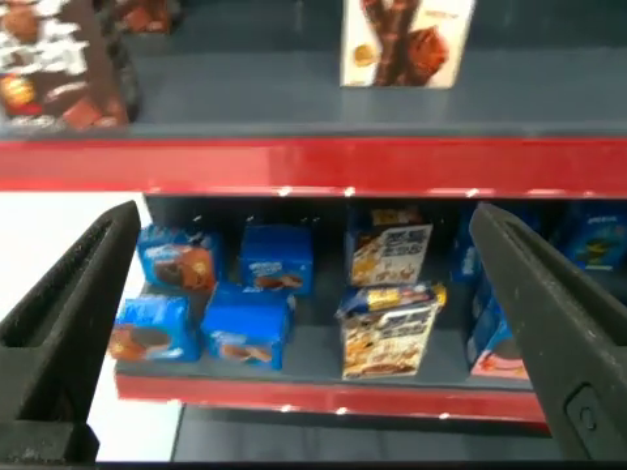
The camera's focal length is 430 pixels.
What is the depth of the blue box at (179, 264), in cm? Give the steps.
Real size ~ 9.3 cm
Edges: (176, 286), (184, 231)
Size in the image = sqrt((184 - 176)**2 + (286 - 231)**2) = 56 px
Depth = focal length * real size / size in the image = 430 * 9.3 / 56 = 71.4 cm
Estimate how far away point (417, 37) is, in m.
0.304
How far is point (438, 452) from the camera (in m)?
0.893
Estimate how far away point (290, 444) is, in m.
0.928
